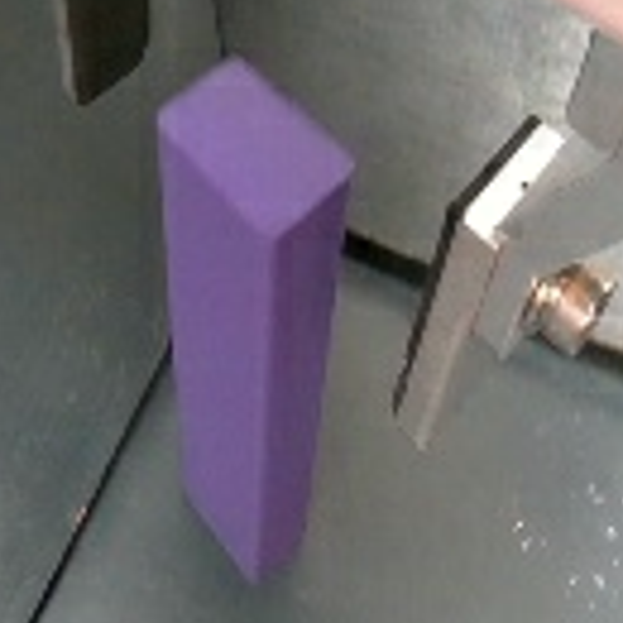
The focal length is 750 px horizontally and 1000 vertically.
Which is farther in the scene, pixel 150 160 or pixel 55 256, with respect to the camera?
pixel 150 160

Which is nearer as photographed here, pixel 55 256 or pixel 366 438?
pixel 55 256

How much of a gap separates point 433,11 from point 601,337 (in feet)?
0.30

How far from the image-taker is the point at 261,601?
0.20 m

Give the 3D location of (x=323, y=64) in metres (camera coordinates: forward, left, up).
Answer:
(0.254, -0.003, 0.061)

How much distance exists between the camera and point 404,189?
0.818 ft

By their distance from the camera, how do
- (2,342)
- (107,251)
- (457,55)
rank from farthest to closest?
(457,55), (107,251), (2,342)

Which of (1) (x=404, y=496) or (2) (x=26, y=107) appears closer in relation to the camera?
(2) (x=26, y=107)

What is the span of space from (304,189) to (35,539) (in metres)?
0.11

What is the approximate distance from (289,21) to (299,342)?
132mm

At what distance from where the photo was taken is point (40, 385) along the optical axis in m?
0.19

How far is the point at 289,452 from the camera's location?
171 millimetres

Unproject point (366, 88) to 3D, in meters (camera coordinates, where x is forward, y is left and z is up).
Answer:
(0.251, -0.017, 0.054)

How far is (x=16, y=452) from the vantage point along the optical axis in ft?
0.60

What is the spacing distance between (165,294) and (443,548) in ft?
0.32

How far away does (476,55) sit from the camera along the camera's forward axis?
24.5 cm

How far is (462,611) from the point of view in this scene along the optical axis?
0.20 metres

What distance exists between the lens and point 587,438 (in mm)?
234

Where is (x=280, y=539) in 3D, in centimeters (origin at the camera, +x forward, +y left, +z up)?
(19.4, 0.8, -4.4)

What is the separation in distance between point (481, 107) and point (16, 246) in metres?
0.14

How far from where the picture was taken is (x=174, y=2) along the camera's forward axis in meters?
0.24

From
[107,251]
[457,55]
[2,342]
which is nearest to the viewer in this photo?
[2,342]
